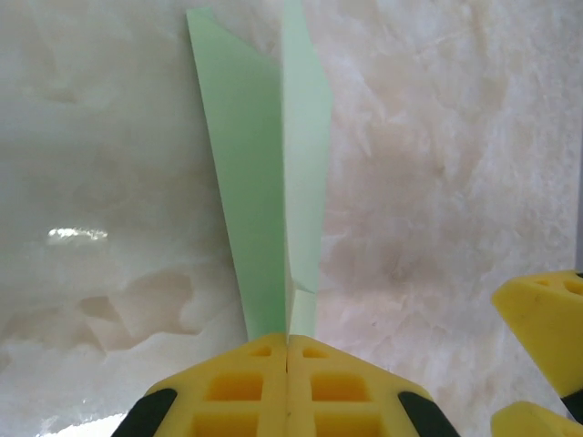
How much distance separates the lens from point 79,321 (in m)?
0.120

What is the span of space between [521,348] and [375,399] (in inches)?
16.00

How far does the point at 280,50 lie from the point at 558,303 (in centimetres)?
15.9

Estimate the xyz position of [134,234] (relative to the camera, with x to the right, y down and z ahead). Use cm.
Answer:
(-5.5, 0.5, 13.0)

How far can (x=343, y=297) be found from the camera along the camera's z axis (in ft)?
0.654

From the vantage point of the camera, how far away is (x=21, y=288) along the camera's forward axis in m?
0.109

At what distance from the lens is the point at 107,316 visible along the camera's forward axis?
0.125 m

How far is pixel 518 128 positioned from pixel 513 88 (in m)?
0.039

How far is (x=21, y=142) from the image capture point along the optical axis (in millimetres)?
108

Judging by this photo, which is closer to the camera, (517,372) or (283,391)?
(283,391)

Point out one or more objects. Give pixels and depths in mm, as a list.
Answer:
- paper plane (274, 183): 167 mm

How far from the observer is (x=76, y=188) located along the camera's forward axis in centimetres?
11.8

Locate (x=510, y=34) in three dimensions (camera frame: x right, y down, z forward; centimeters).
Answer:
(21.0, -17.5, 33.1)

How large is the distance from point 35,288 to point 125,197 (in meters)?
0.040

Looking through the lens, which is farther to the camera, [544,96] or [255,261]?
[544,96]

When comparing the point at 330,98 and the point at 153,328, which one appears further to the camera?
the point at 330,98

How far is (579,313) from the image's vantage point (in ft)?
0.444

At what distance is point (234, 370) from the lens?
0.071 meters
